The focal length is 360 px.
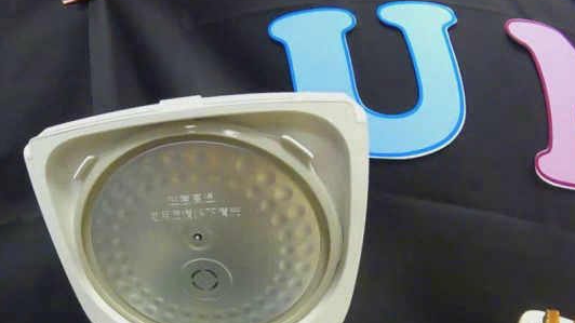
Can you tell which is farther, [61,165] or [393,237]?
[393,237]

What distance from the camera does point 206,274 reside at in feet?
0.77

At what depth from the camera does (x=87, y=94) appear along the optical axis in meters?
0.69

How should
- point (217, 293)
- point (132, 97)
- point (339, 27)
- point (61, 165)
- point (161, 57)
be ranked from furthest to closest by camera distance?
point (132, 97)
point (161, 57)
point (339, 27)
point (217, 293)
point (61, 165)

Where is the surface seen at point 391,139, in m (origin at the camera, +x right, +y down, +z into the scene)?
(0.162, -0.046, 0.522)

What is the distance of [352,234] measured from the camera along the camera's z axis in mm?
223

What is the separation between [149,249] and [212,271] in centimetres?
5.1

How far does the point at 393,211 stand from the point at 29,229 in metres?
0.81

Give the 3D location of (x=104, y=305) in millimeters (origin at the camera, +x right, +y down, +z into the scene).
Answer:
(-148, 131, 231)

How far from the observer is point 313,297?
0.24m

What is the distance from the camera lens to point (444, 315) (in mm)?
554

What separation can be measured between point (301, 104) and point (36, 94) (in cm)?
76.7

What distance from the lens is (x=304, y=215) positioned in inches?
8.95

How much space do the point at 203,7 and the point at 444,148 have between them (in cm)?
47.4

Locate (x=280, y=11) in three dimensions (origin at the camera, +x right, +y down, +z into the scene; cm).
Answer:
(1.3, -29.2, 54.1)

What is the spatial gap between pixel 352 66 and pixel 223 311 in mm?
449

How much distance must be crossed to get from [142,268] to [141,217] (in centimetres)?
4.9

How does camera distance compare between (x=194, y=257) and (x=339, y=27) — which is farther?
(x=339, y=27)

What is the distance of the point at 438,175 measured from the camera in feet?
1.72

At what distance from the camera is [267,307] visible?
241mm

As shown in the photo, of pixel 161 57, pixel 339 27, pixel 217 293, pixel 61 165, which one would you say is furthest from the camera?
pixel 161 57

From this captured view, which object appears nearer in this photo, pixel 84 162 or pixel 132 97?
pixel 84 162

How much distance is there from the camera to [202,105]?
204 mm
